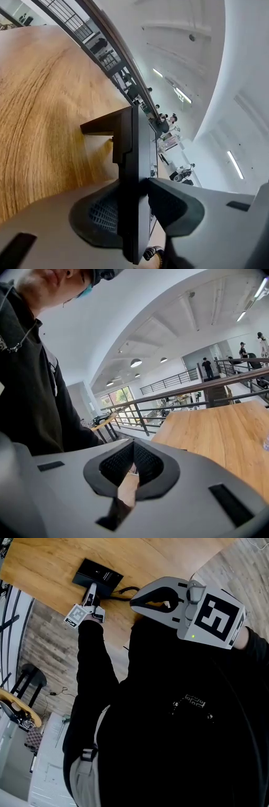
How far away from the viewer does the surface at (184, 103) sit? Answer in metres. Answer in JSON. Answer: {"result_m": 4.64}
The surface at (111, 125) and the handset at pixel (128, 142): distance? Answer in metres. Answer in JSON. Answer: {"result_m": 0.03}
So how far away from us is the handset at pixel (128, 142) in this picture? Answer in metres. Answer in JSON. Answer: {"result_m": 0.09}
